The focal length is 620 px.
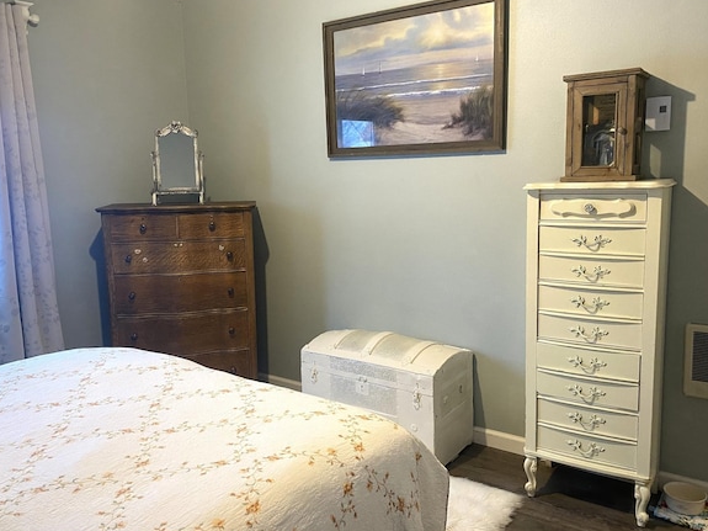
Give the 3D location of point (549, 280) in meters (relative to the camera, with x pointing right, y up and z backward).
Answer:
(0.75, -0.06, -2.38)

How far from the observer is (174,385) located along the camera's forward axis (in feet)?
6.06

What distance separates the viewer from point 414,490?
1.59m

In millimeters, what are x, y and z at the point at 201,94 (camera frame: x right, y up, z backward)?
(-938, 1051, -3830)

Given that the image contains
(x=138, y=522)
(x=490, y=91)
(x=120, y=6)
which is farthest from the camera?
(x=120, y=6)

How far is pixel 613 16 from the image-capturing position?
8.05 ft

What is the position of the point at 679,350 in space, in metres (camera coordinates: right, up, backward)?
(1.28, -0.34, -2.46)

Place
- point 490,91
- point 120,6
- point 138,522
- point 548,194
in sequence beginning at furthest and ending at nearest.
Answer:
1. point 120,6
2. point 490,91
3. point 548,194
4. point 138,522

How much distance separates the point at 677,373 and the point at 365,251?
157 centimetres

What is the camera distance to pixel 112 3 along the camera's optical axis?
346 centimetres

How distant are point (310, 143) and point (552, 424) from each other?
191 centimetres

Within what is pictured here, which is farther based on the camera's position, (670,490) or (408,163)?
(408,163)

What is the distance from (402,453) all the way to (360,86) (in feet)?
6.96

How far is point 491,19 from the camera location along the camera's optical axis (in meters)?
2.72

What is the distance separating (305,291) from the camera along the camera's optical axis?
11.8 ft

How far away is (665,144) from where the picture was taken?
94.3 inches

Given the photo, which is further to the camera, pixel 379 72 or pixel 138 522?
pixel 379 72

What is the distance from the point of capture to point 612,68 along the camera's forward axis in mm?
2483

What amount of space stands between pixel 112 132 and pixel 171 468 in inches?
104

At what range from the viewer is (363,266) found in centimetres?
333

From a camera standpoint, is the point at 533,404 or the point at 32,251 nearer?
the point at 533,404

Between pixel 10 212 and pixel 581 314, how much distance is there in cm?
259

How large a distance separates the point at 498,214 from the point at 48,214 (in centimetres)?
221
